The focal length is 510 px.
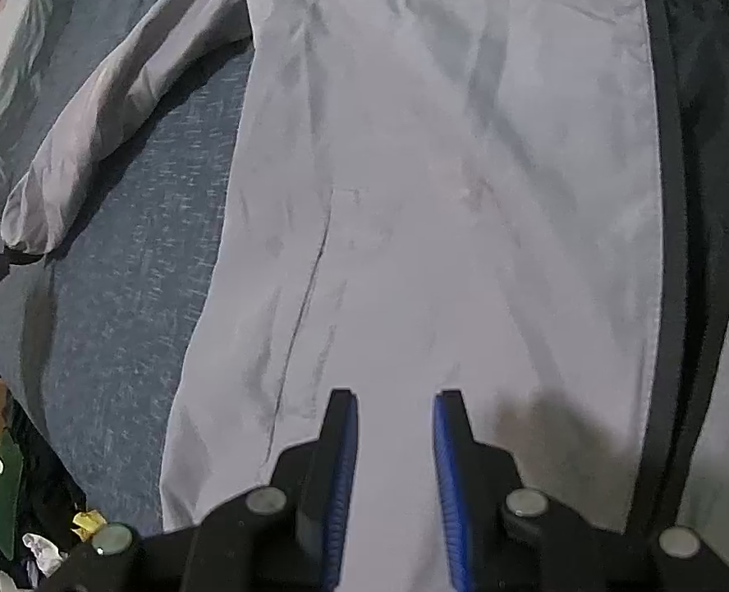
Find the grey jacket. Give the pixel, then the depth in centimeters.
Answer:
(437, 84), 18.9 centimeters

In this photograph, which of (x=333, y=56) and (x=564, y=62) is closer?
(x=564, y=62)

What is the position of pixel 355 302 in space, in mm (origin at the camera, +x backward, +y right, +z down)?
(-212, -4, 3)

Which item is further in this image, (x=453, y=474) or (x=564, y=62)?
(x=564, y=62)

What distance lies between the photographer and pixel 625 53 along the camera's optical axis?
0.501ft

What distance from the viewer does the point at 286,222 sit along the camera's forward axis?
23.6cm

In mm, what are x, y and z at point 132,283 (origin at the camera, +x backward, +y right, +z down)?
(-375, -184, -8)

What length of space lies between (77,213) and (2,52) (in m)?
0.615

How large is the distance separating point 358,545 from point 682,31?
23.4 cm

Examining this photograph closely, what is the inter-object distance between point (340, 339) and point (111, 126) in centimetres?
30.5

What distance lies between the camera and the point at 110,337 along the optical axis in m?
0.389

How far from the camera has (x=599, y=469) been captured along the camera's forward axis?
0.142m

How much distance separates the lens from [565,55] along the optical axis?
0.164m

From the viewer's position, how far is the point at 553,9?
168mm

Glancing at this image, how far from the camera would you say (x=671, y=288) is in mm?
136

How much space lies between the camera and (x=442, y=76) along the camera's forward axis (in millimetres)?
187

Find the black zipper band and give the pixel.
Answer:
[668,125]

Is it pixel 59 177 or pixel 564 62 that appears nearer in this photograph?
pixel 564 62

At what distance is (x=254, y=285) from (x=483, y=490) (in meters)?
0.183
